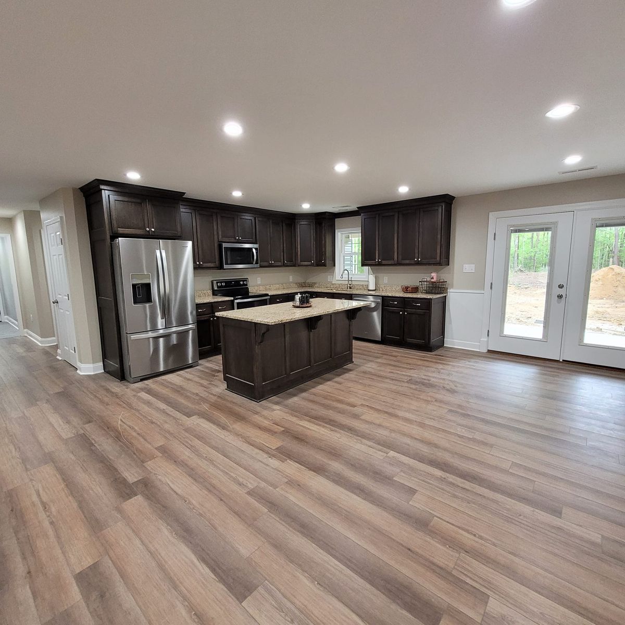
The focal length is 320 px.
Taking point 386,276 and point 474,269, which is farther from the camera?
point 386,276

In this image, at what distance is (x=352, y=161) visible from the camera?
3.31 metres

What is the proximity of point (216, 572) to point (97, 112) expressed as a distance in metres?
2.82

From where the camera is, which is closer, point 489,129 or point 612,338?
point 489,129

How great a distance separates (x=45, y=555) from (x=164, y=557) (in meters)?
0.64

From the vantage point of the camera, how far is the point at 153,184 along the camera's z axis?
13.3 feet

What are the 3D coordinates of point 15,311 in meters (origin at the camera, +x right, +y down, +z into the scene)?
(-6.86, -0.03, 7.43)

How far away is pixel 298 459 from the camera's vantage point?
8.05 ft

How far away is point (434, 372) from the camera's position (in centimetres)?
429

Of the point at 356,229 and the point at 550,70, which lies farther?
the point at 356,229

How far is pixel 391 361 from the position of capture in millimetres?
4840

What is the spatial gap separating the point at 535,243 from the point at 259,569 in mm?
5180

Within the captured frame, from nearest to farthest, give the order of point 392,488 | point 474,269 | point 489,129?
point 392,488 < point 489,129 < point 474,269

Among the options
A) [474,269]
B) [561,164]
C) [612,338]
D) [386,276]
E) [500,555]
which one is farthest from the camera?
[386,276]

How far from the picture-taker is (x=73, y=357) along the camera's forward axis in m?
4.72

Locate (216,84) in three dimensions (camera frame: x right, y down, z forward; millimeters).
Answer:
(-551, -1306, 1841)

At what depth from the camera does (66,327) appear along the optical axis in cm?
476

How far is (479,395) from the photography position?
353 cm

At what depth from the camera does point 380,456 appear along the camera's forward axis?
8.13 ft

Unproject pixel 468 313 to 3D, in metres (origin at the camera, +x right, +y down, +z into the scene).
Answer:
(2.59, 0.02, 5.34)

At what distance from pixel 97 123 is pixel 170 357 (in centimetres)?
294

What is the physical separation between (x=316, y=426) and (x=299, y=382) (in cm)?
105

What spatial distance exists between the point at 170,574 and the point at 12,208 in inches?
266
